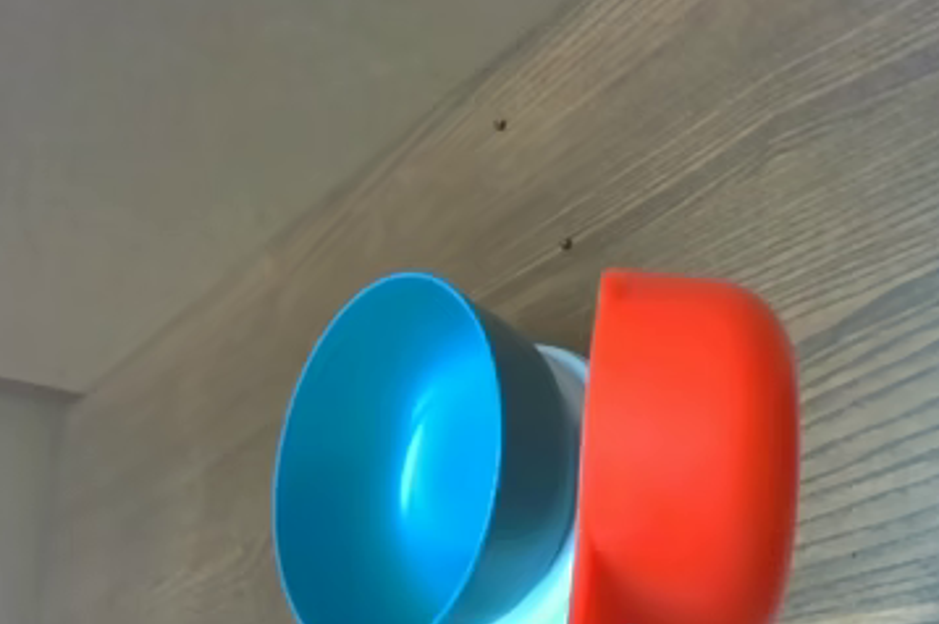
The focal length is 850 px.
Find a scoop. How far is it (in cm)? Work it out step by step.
Position in the image: (691, 410)
Edges: (576, 573), (782, 590)
Size in the image = √((782 − 576)² + (590 − 573)²) = 207 px
Real size ≈ 2.6 cm
Depth = focal length × real size / size in the image = 850 × 2.6 / 207 = 10.7 cm
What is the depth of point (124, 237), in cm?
67.1
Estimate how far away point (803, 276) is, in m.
0.36
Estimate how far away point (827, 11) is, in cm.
37.5
